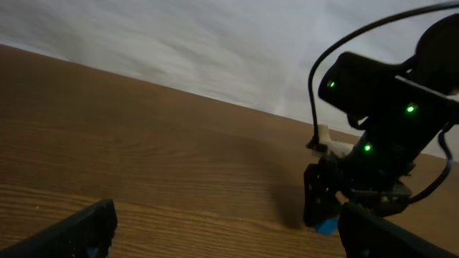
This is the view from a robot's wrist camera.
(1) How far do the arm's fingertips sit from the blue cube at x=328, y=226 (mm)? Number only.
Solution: 299
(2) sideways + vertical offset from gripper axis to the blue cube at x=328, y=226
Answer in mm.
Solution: right by 138, down by 199
